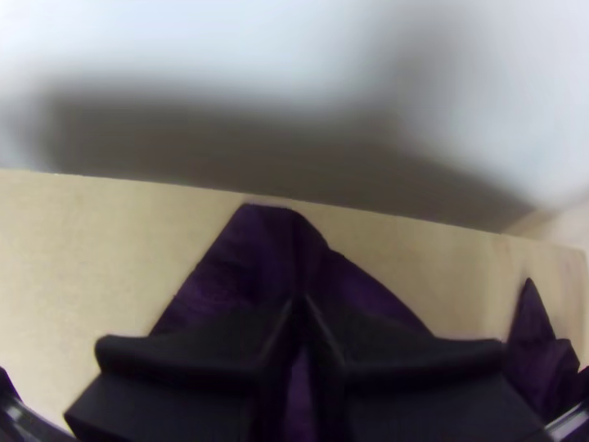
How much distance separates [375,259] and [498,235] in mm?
179

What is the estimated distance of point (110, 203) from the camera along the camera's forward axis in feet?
0.39

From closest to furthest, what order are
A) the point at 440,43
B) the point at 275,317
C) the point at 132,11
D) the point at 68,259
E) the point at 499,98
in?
the point at 275,317 < the point at 68,259 < the point at 132,11 < the point at 440,43 < the point at 499,98

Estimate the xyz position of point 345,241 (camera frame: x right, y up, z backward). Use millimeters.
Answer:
(29, -11, -160)

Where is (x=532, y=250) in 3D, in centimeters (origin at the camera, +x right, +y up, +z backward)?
(30.5, -3.7, -26.6)

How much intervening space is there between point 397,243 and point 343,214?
0.140 feet

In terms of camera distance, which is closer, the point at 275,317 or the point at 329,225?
the point at 275,317

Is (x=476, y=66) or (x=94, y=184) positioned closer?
(x=94, y=184)

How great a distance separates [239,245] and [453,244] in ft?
0.54

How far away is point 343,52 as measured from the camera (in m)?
0.19

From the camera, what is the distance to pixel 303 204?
0.16 metres

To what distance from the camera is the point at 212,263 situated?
0.13m

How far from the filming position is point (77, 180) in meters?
0.12

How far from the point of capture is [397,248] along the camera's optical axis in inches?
6.82

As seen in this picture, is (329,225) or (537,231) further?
(537,231)

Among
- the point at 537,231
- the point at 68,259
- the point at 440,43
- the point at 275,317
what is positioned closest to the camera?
the point at 275,317

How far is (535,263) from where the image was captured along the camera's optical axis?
25.8 centimetres

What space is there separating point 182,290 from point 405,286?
12.9cm

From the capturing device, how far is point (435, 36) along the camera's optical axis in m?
0.16

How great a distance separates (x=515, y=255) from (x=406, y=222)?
0.18m

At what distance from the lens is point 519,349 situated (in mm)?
185

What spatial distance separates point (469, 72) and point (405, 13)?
0.08m

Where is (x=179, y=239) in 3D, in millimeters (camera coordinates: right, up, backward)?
(-55, -9, -127)
